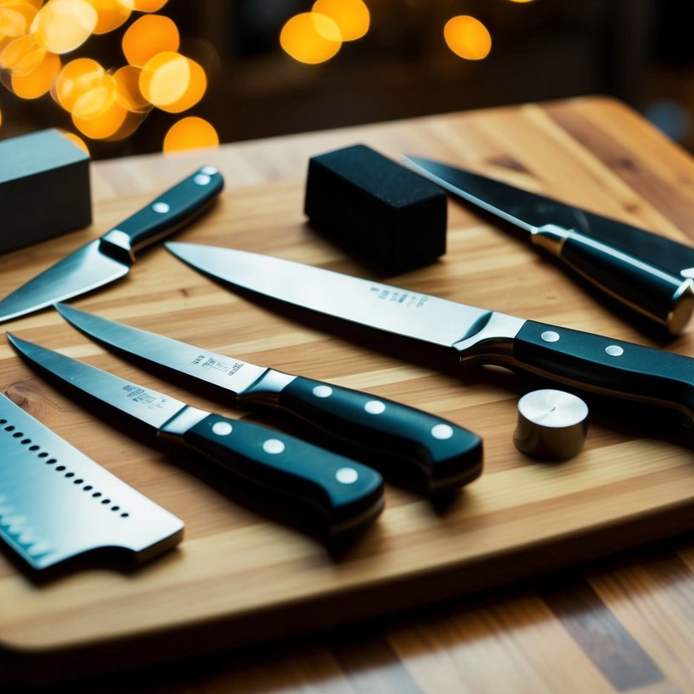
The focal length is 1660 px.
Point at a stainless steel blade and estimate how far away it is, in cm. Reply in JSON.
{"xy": [341, 293], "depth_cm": 89.1}
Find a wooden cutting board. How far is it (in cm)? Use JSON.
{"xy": [228, 536], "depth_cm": 74.9}
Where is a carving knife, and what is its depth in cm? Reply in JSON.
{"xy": [498, 338], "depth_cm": 83.7}
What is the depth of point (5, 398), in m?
0.81
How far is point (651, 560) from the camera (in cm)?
77.0
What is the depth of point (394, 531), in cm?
75.1
